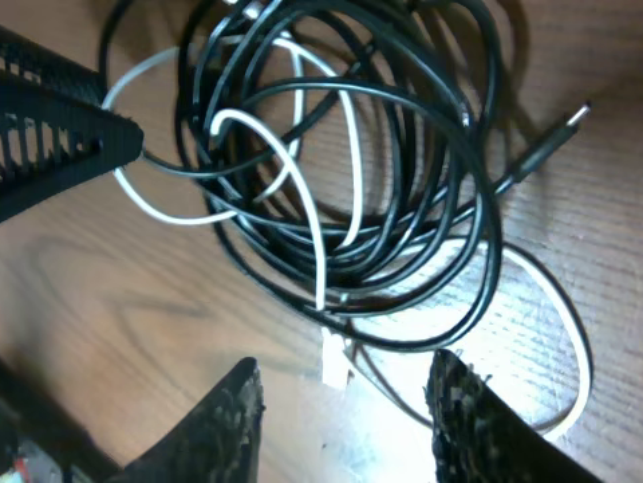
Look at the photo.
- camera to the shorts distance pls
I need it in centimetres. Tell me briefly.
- I can't find the shorts in this picture.
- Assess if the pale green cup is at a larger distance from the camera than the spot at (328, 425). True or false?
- I can't answer that: there isn't a pale green cup in the photo.
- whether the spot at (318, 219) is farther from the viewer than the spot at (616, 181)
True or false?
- true
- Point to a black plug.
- (553, 141)
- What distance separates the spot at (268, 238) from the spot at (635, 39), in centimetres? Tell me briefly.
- My estimate is 15.1 cm.
